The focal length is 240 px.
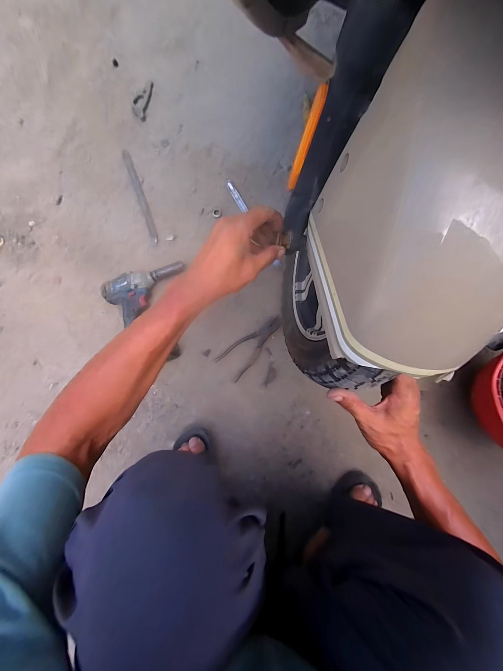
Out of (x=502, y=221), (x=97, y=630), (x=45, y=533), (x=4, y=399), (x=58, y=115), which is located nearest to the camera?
(x=97, y=630)

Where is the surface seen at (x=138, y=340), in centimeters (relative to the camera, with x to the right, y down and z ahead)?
(-13.5, 0.6, 28.7)

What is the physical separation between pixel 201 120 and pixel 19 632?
3.129ft

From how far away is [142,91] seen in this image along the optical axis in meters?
0.690

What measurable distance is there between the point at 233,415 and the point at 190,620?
418mm

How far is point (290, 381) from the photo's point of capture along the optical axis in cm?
58.6

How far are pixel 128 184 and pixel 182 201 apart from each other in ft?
0.511

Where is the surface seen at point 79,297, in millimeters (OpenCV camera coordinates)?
(-458, -100, 640)

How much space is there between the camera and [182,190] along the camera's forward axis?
0.658 m

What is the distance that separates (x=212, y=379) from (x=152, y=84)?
85.3 cm

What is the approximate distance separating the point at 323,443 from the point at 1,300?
3.068 ft

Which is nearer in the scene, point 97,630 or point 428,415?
point 97,630

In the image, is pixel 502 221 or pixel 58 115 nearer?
pixel 502 221

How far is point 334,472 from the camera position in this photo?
56.3 cm

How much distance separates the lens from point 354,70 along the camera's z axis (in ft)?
0.654

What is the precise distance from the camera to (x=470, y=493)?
1.818 ft

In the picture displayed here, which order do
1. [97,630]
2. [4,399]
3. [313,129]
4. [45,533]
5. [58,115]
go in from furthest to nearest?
[58,115] → [4,399] → [313,129] → [45,533] → [97,630]

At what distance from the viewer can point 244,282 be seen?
0.311 m

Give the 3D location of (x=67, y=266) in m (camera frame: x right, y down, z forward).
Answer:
(-0.506, -0.191, 0.663)

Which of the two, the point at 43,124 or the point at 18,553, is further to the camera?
the point at 43,124

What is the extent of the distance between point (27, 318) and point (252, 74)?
36.38 inches

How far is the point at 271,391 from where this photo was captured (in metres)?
0.587

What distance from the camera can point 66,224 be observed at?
67.4 centimetres
